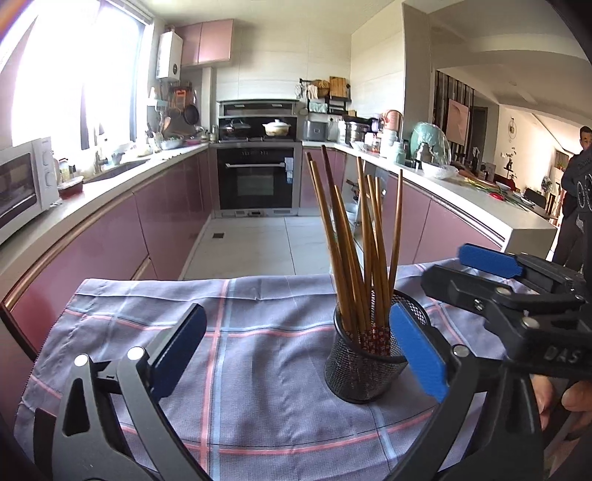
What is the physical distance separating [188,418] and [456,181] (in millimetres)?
1256

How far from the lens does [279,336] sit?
264mm

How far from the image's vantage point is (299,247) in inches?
73.33

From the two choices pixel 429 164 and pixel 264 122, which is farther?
pixel 264 122

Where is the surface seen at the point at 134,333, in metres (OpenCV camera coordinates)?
(-0.217, 0.125, 0.226)

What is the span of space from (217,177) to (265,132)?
0.674 meters

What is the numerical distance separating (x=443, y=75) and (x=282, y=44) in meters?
2.329

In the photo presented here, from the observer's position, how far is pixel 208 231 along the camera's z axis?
2.001 m

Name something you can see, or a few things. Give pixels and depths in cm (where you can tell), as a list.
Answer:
- oven [255, 181]: 215.6 cm
- person [577, 192]
- blue-grey checked cloth [240, 355]: 23.2 cm
- black mesh holder [364, 364]

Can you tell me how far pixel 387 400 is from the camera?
0.608 ft

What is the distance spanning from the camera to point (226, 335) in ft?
0.852

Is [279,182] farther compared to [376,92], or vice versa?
[279,182]

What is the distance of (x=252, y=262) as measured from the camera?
1.639 m

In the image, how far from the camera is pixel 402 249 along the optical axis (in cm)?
108.7

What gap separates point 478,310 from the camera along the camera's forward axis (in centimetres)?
7.6

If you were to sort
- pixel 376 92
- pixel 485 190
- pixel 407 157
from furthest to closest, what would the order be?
pixel 376 92 > pixel 407 157 > pixel 485 190

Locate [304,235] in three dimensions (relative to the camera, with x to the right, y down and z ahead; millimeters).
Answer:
(62, -37, 2040)

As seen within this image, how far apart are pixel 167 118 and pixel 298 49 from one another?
1643 mm
